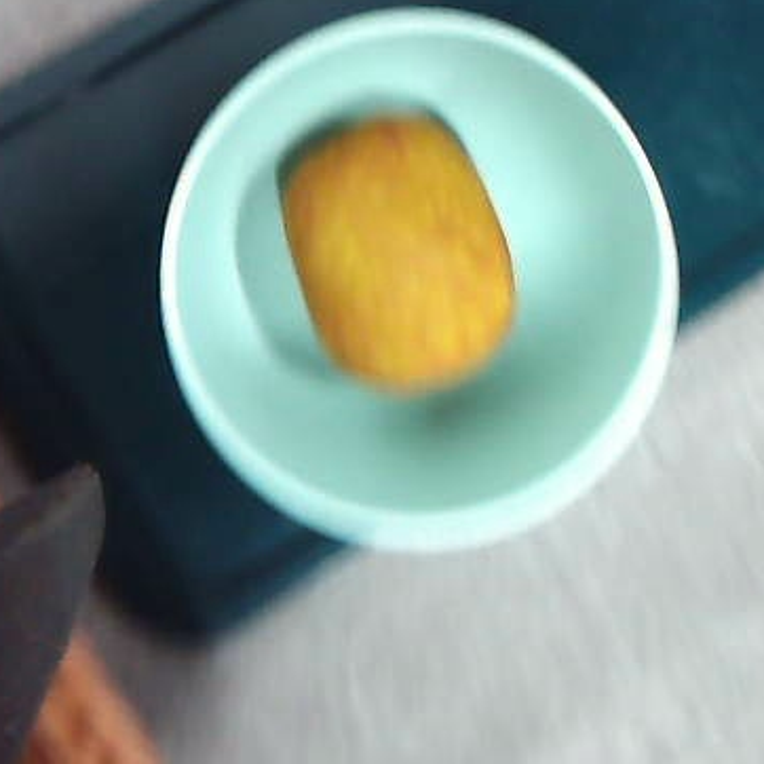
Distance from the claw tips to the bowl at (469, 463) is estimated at 12 cm.
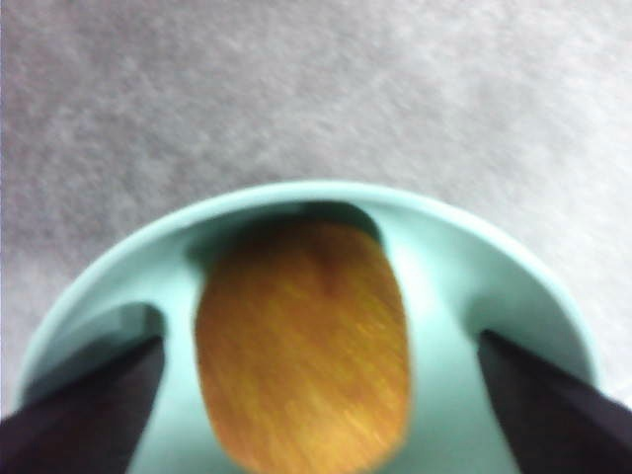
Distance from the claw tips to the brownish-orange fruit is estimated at 3 cm.
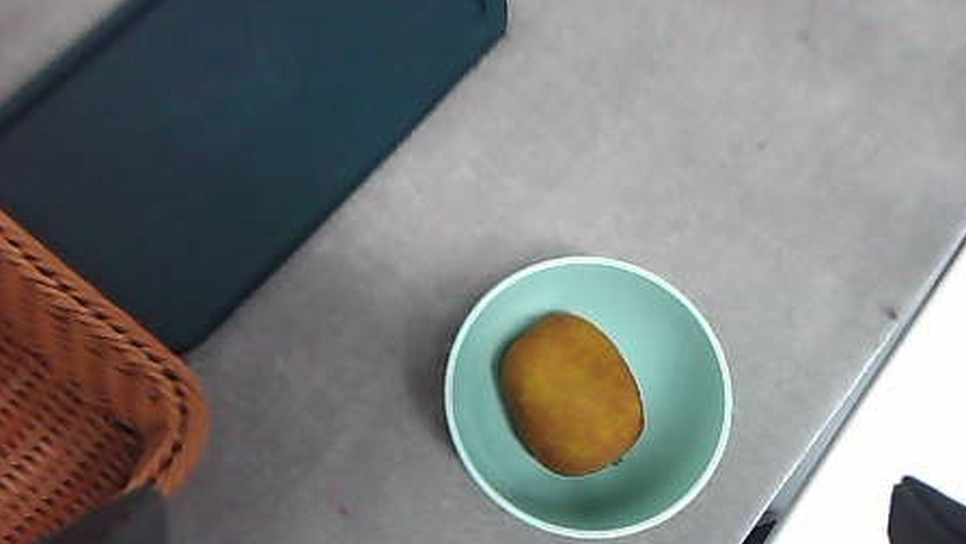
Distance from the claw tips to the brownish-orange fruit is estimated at 30 cm.
